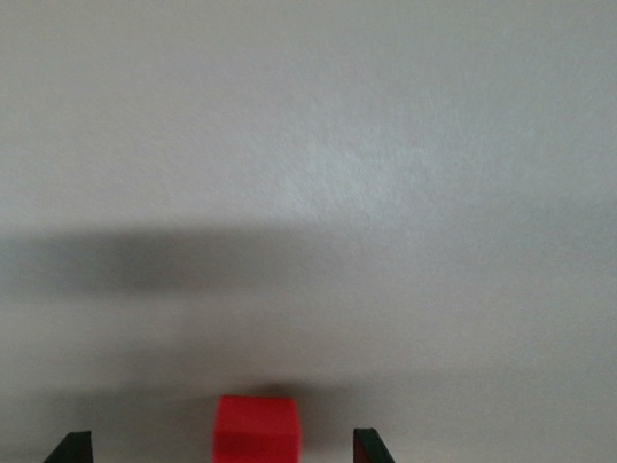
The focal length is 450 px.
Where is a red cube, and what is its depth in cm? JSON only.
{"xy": [255, 450], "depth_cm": 17.3}
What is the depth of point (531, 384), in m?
0.204
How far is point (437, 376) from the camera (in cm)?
20.3
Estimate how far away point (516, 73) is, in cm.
18.4
